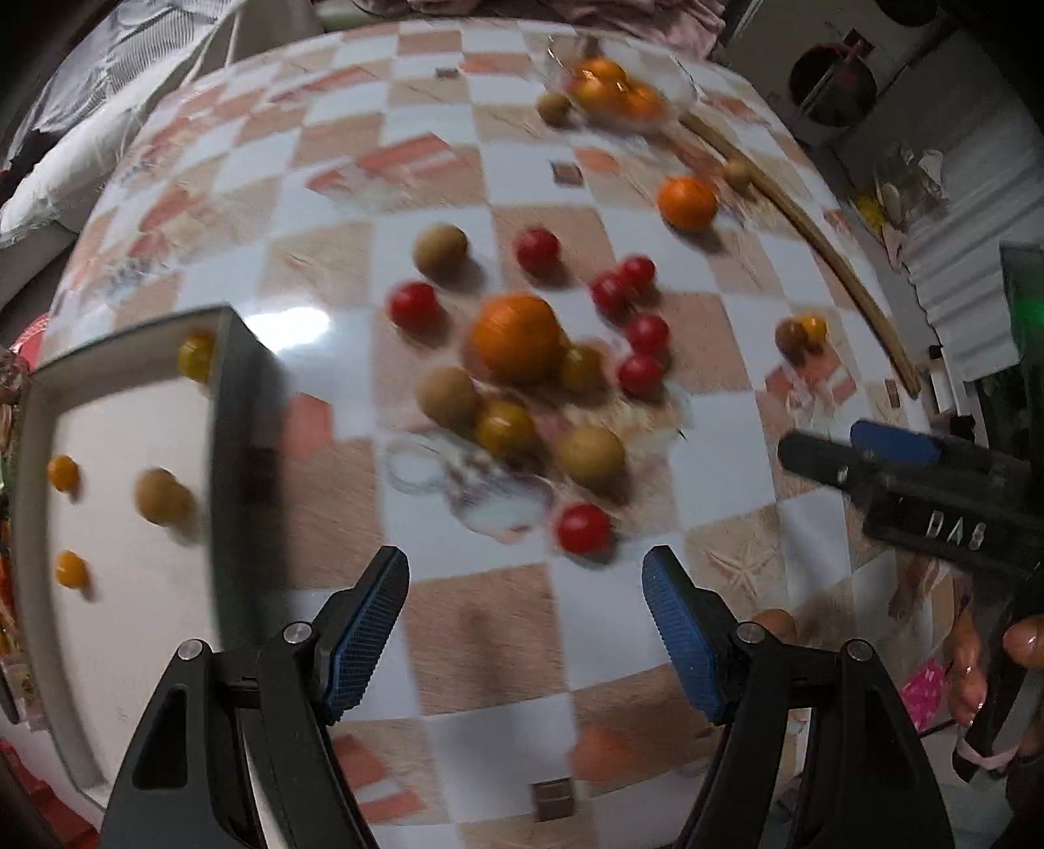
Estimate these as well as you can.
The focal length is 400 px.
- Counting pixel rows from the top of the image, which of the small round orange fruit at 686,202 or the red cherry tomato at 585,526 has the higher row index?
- the red cherry tomato
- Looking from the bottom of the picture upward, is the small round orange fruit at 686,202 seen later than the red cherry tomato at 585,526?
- yes
